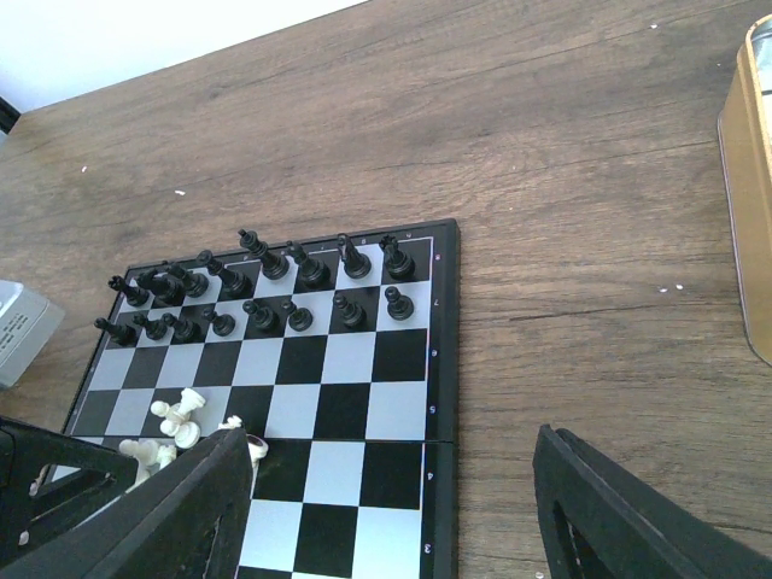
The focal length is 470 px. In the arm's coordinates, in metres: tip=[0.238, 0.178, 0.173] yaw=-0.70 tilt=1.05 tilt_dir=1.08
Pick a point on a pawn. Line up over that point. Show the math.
Pawn: pixel (401, 304)
Where the gripper would land: (508, 534)
Gap right in the image ≈ -0.041 m
Gap up in the image ≈ 0.118 m
Image right, in the arm's axes = (cos(yaw), sin(yaw)) = (cos(-0.70), sin(-0.70)) = (0.765, -0.644)
Image up, in the arm's axes = (-sin(yaw), cos(yaw)) = (0.644, 0.765)
Move = gap right · image right + gap up · image up = -0.041 · (0.765, -0.644) + 0.118 · (0.644, 0.765) = (0.045, 0.117) m
New position = tip + move = (0.238, 0.178) + (0.045, 0.117) = (0.283, 0.295) m
Length of the move = √(0.045² + 0.117²) = 0.125 m
Lined up before the move (within 0.02 m)? 0.125 ≥ 0.02, so no
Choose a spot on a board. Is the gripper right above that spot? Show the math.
Board: pixel (352, 407)
Where the gripper would land: (508, 534)
Gap right in the image ≈ -0.074 m
Gap up in the image ≈ 0.065 m
Image right, in the arm's axes = (cos(yaw), sin(yaw)) = (cos(-0.70), sin(-0.70)) = (0.765, -0.644)
Image up, in the arm's axes = (-sin(yaw), cos(yaw)) = (0.644, 0.765)
Move = gap right · image right + gap up · image up = -0.074 · (0.765, -0.644) + 0.065 · (0.644, 0.765) = (-0.015, 0.097) m
New position = tip + move = (0.238, 0.178) + (-0.015, 0.097) = (0.223, 0.275) m
Length of the move = √((-0.015)² + 0.097²) = 0.098 m
Lined up (within 0.02 m)? 0.098 ≥ 0.02, so no
